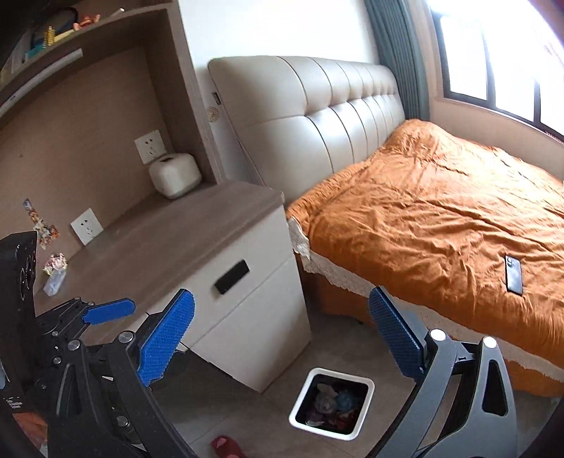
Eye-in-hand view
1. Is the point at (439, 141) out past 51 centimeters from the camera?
yes
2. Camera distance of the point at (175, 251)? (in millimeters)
about 336 millimeters
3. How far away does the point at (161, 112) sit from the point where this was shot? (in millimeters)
about 525 millimeters
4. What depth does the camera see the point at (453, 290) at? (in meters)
about 0.442 meters
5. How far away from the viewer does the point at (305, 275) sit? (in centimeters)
about 83.5 centimeters
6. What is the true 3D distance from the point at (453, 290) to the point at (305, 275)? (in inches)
about 21.6 inches
